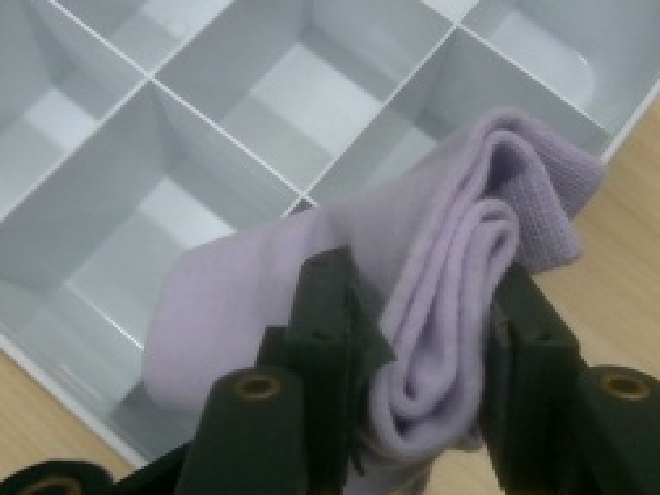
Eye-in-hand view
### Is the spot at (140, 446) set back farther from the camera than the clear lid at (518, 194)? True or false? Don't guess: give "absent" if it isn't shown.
absent

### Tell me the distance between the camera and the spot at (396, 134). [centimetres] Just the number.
22.1

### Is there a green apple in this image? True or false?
False.

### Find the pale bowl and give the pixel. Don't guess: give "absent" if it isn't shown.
absent

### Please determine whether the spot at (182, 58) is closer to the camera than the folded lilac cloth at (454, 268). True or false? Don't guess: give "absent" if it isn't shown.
False.

